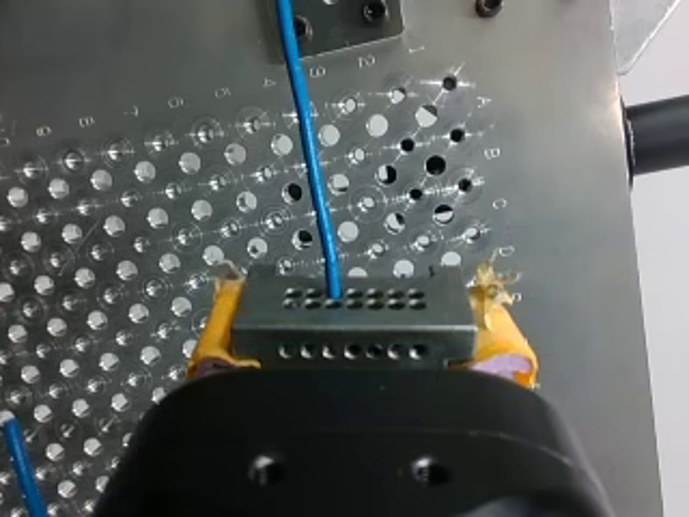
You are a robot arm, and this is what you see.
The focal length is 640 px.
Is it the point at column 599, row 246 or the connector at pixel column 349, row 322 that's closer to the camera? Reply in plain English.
The connector at pixel column 349, row 322 is in front.
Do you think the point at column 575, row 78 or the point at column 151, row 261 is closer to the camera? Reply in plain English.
Going with the point at column 575, row 78.
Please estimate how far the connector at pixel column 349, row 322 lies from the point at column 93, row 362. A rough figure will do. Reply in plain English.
I get 9 inches.
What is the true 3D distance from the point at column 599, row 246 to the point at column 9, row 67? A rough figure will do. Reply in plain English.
About 10 inches, straight-line.
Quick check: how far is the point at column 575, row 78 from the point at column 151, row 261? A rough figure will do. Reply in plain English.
Around 8 inches.
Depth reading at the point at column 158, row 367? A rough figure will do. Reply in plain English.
I'd say 12 inches.
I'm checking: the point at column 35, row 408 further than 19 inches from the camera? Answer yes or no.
No.
